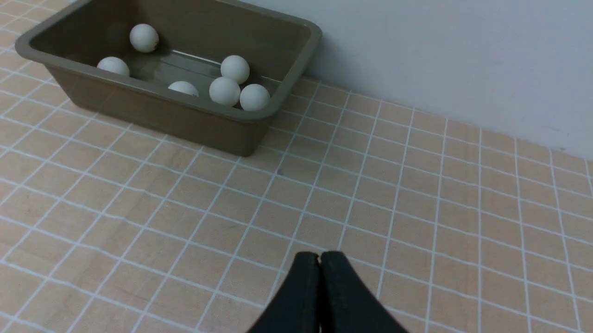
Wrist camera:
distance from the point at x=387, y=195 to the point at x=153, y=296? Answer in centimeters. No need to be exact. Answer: approx. 27 cm
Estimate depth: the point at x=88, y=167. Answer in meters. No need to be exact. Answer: approx. 0.47 m
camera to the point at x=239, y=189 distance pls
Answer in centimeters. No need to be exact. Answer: approx. 47 cm
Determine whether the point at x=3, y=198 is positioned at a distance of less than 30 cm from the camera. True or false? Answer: false
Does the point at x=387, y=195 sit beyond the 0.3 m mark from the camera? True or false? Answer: true
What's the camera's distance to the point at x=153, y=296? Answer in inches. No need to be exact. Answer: approx. 15 in
